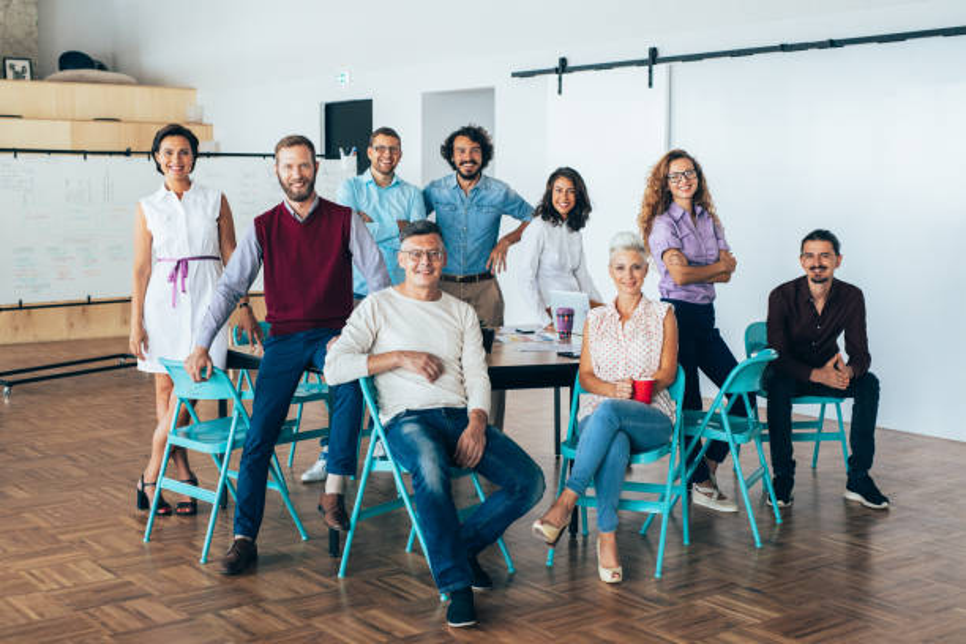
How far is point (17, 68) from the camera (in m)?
13.938
